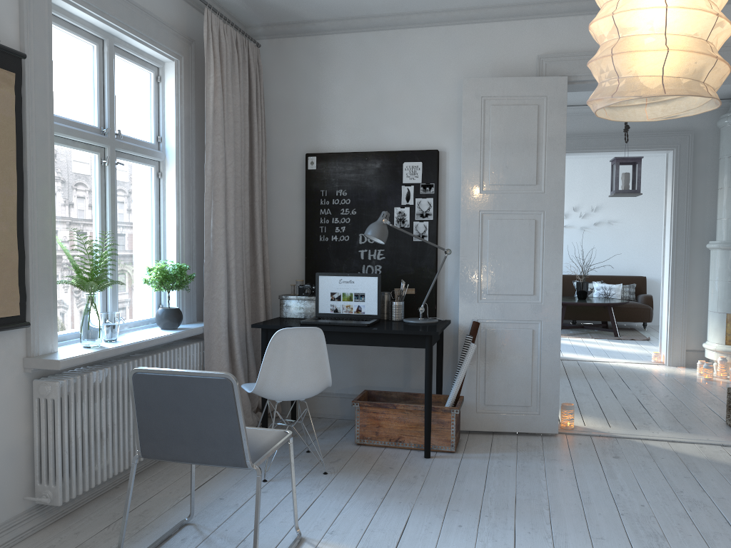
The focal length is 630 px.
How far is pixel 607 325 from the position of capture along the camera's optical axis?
992 centimetres

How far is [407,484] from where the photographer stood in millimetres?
3317

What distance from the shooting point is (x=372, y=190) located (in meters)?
4.42

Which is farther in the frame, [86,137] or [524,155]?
[524,155]

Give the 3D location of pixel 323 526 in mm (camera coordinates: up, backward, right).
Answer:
(-1066, -2802, -188)

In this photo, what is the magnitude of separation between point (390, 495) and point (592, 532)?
3.13 feet

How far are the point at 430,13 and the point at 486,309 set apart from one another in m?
2.01

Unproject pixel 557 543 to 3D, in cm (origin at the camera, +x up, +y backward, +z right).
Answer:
(-108, -266, 81)

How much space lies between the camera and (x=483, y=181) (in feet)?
13.6

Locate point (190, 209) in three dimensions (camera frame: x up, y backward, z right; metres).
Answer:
(0.48, -3.99, -1.10)

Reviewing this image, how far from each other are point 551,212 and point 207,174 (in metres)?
2.18

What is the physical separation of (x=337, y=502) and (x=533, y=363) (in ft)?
5.76

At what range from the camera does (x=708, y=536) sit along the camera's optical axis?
2740 millimetres

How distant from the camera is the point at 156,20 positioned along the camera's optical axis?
3571mm

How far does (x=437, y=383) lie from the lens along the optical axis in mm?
4216

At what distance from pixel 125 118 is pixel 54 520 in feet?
6.95

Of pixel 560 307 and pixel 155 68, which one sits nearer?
pixel 155 68

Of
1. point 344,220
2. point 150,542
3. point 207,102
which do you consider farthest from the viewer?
point 344,220

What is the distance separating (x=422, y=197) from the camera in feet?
14.2

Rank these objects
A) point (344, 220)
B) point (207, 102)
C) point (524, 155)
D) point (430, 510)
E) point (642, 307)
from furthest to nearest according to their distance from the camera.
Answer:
point (642, 307) → point (344, 220) → point (524, 155) → point (207, 102) → point (430, 510)

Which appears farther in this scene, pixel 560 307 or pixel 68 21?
pixel 560 307

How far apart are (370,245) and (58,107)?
7.03 ft

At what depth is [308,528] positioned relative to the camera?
278 cm
